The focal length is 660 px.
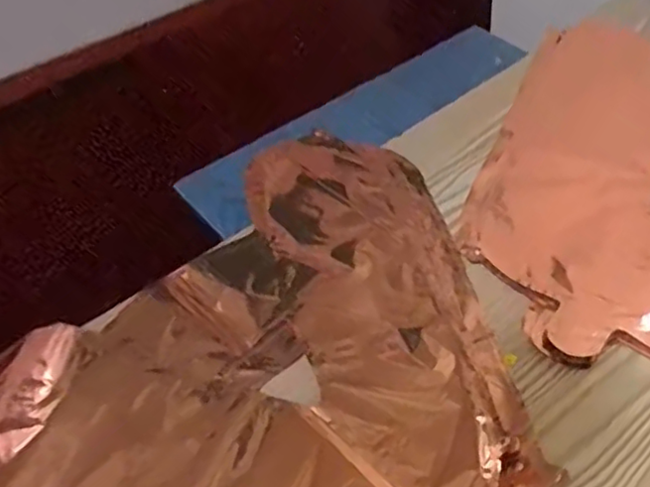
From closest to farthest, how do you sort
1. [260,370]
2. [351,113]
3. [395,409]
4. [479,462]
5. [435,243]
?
1. [479,462]
2. [395,409]
3. [260,370]
4. [435,243]
5. [351,113]

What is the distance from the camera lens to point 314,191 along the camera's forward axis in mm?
563

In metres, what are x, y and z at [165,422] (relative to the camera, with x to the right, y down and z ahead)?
(-0.104, 0.119, 0.442)

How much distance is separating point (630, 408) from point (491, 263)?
147 millimetres

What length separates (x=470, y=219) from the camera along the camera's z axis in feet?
1.751

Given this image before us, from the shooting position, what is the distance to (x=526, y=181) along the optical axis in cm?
56.3

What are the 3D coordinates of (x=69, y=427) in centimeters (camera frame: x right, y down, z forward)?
(-16.6, 12.2, 44.7)

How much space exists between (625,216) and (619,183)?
0.153ft

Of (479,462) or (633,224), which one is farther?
(633,224)

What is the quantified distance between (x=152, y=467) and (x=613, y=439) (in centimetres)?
29.2

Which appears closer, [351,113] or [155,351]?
[155,351]

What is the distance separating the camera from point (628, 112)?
2.008 ft

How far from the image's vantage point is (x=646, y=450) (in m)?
0.381

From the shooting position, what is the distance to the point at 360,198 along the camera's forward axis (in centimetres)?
56.0

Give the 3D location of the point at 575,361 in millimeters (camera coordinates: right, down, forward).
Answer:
(169, 80, 423)

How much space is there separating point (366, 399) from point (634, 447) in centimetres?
17.2

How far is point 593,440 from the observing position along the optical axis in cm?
39.1

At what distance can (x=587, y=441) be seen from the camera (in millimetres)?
390

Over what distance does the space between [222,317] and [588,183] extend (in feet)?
1.078

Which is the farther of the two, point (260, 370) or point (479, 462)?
point (260, 370)

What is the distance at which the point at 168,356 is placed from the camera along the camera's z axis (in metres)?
0.479

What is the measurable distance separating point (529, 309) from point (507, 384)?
0.065m

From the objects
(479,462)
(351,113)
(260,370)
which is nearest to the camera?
(479,462)
